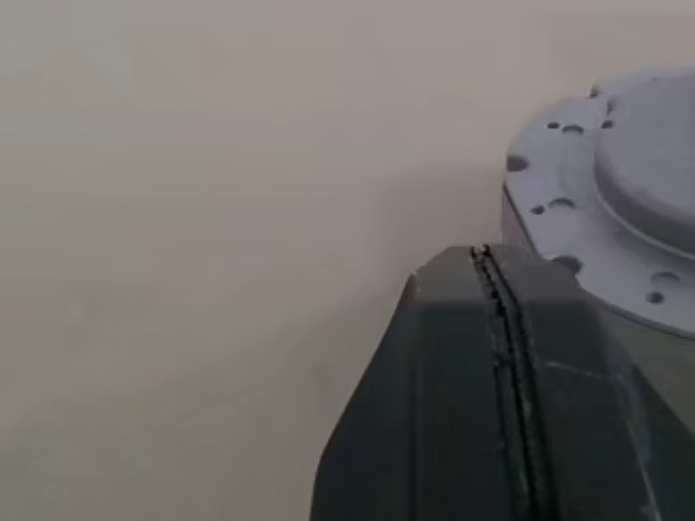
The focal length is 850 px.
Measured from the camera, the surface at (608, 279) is 14.4 cm away.
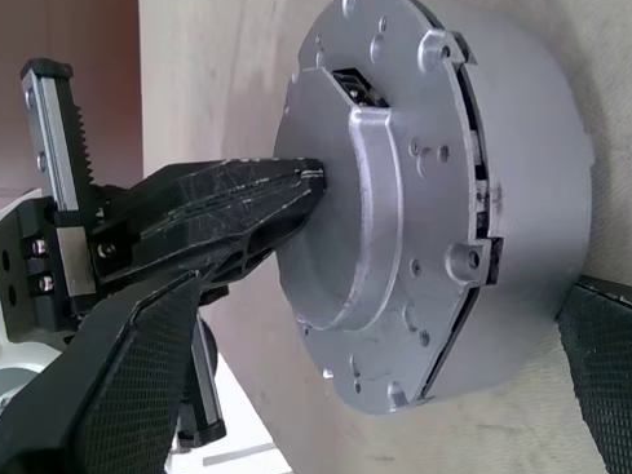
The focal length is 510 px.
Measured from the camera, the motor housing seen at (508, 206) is 8.1 cm away.
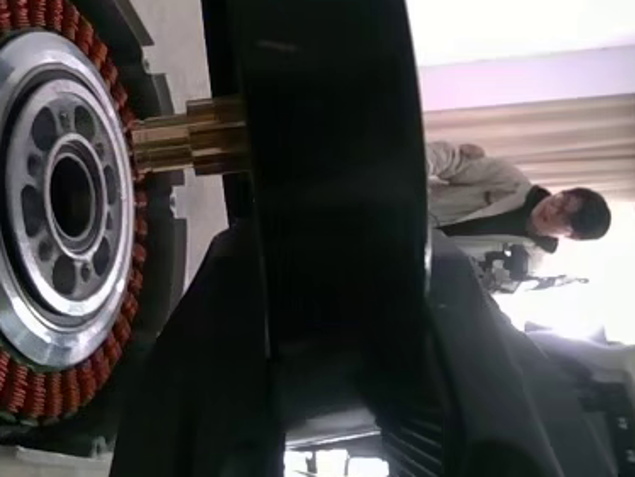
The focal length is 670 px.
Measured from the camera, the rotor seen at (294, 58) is 5.6 cm away.
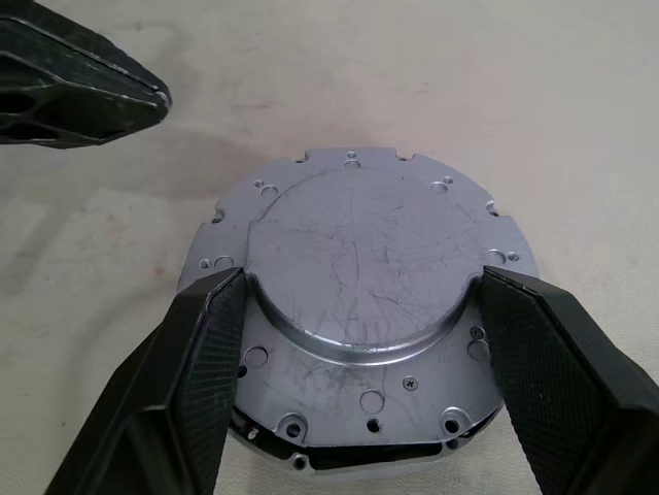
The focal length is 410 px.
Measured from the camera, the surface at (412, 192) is 10.9 cm away.
